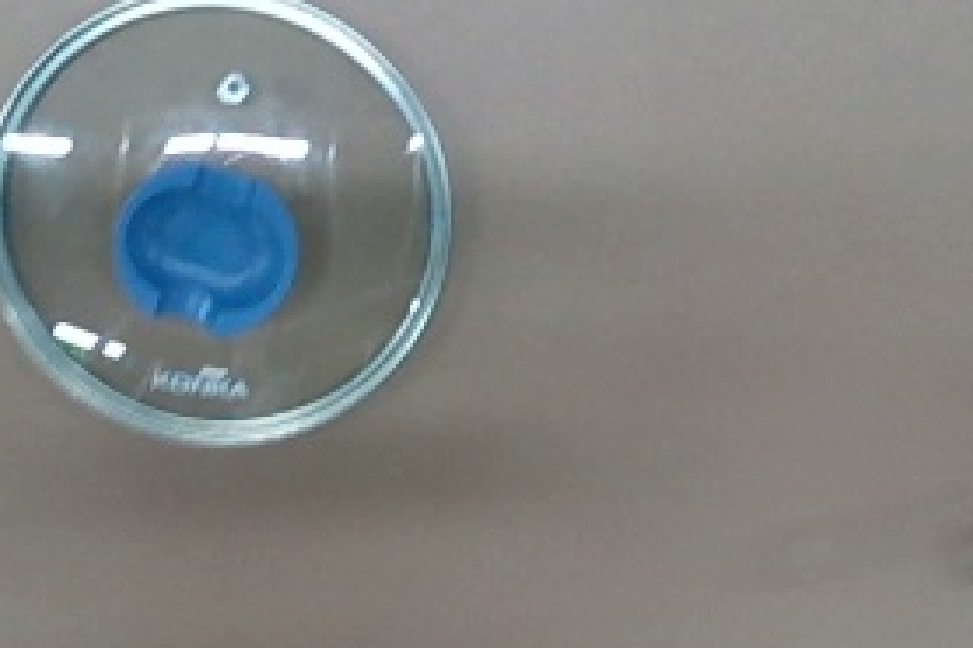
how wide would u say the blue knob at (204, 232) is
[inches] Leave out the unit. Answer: 2.5
